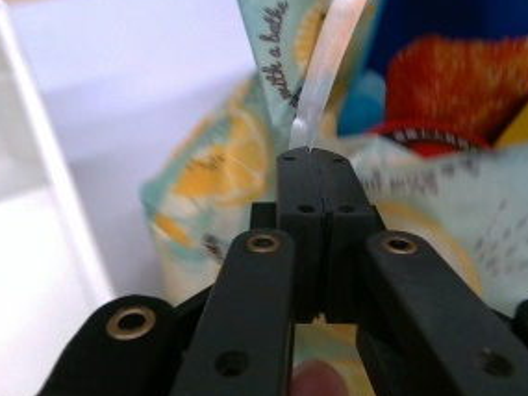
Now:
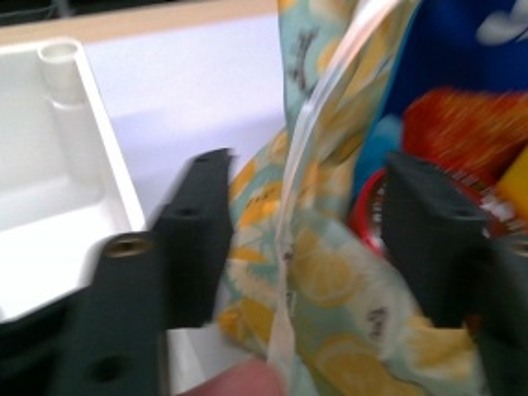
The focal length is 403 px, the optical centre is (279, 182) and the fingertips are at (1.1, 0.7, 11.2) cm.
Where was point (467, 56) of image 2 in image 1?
out of view
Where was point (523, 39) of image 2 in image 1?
out of view
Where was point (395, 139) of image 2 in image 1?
[379, 100]
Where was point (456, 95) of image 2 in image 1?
[449, 43]
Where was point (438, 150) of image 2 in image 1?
[427, 110]
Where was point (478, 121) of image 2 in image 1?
[473, 74]
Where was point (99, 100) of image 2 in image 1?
[26, 70]
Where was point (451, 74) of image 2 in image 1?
[445, 17]
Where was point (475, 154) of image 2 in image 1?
[470, 112]
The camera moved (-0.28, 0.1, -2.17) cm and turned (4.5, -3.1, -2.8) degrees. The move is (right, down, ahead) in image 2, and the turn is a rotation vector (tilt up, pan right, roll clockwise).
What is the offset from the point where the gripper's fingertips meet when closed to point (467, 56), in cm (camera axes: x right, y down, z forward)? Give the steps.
Same point in image 1: out of view, so can't triangulate
Depth by eye ≈ 13.1 cm
Right of the camera = (x - centre x) × depth / focal length = (467 - 279) × 13.1 / 403 = 6.1 cm
Down from the camera = (y - centre y) × depth / focal length = (56 - 182) × 13.1 / 403 = -4.1 cm
Offset = (right, down, depth) - fingertips = (6.1, -4.1, 13.1) - (1.1, 0.7, 11.2) = (5.0, -4.8, 1.9) cm
If I closed now, would that point be between the fingertips? no
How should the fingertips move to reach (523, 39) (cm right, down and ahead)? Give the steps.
Same point in image 1: out of view, so can't triangulate
Depth by eye ≈ 12.7 cm
Right of the camera = (x - centre x) × depth / focal length = (523 - 279) × 12.7 / 403 = 7.7 cm
Down from the camera = (y - centre y) × depth / focal length = (39 - 182) × 12.7 / 403 = -4.5 cm
Offset = (right, down, depth) - fingertips = (7.7, -4.5, 12.7) - (1.1, 0.7, 11.2) = (6.6, -5.2, 1.5) cm
If I closed now, would that point be between the fingertips? no
